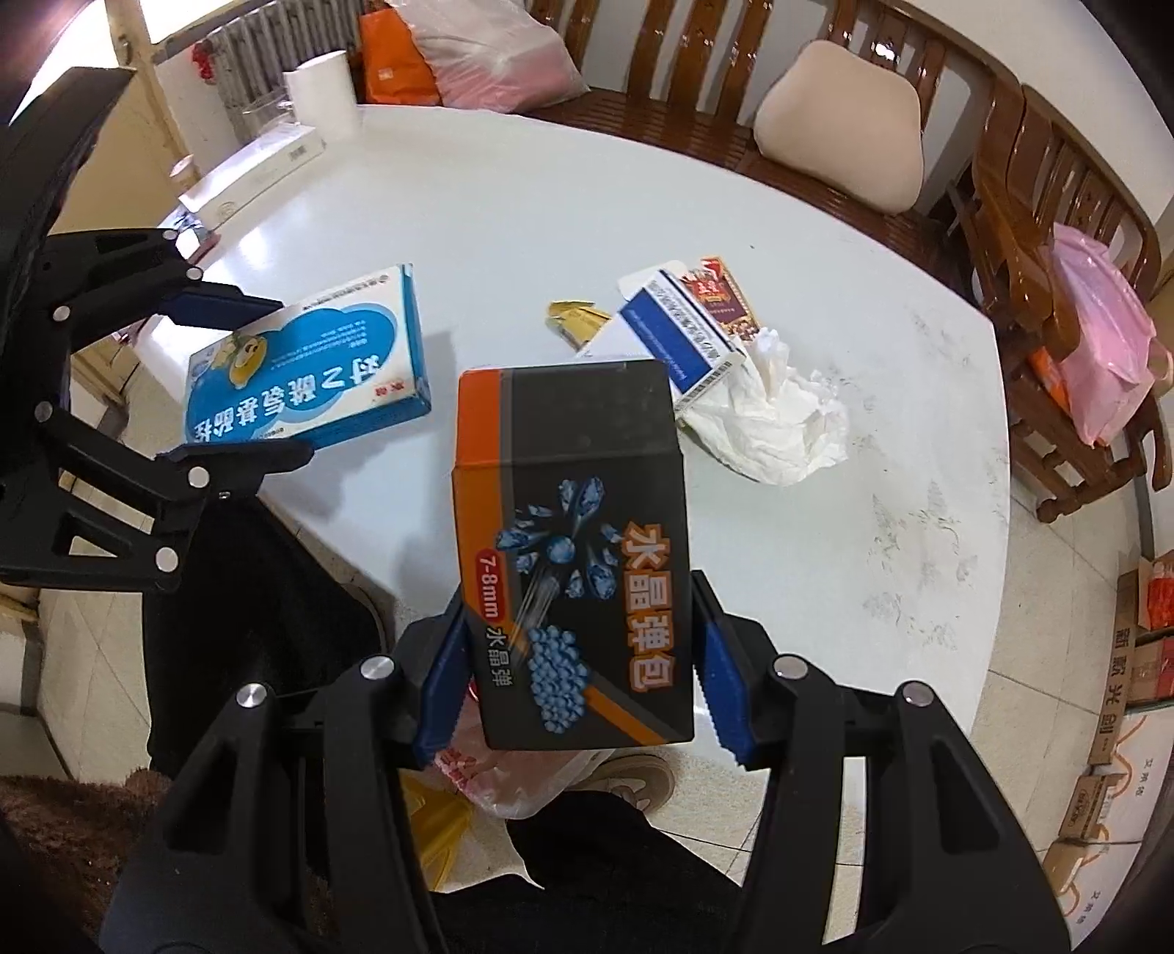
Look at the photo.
The dark orange-edged box: how wide?
[1] 5 centimeters [2] 10 centimeters
=> 1
